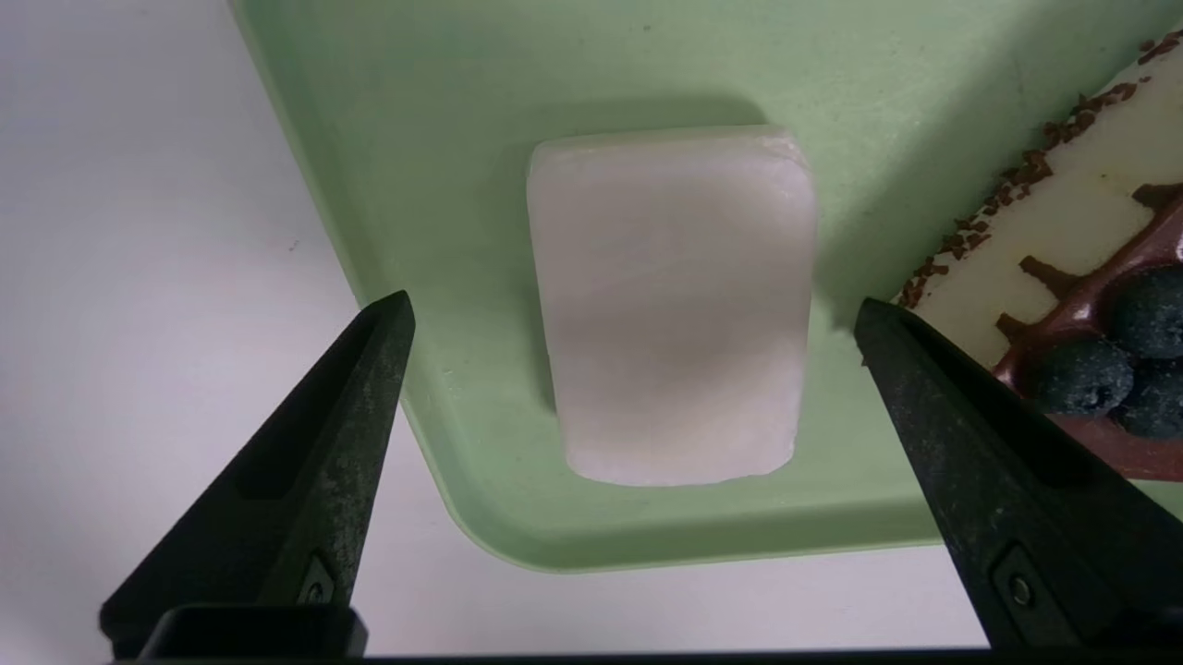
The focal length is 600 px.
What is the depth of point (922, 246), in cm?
14.4
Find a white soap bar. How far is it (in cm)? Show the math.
Pixel: (671, 211)
Opposite edges: (543, 317), (810, 297)
Size in the image = √((810 − 543)² + (317 − 297)²) = 268 px
Actual size ≈ 5.7 cm
Depth = focal length × actual size / size in the image = 600 × 5.7 / 268 = 12.8 cm
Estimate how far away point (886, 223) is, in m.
0.142
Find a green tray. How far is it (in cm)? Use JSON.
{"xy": [913, 86], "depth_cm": 12.8}
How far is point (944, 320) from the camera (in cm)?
12.9
